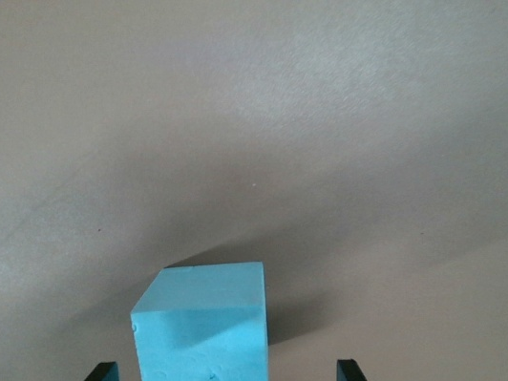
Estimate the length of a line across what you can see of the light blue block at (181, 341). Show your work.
True size ≈ 6.2 cm
Edges: (135, 344), (267, 337)
Size in pixels = √((267 − 135)² + (344 − 337)²) = 132 px
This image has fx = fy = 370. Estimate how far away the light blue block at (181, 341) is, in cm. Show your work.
Depth = focal length × true size ÷ size in pixels = 370 × 6.2 ÷ 132 = 17.4 cm
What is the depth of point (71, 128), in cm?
20.7
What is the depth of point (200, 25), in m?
0.192
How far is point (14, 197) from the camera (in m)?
0.219
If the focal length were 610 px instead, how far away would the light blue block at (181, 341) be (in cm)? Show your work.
Depth = focal length × true size ÷ size in pixels = 610 × 6.2 ÷ 132 = 28.7 cm
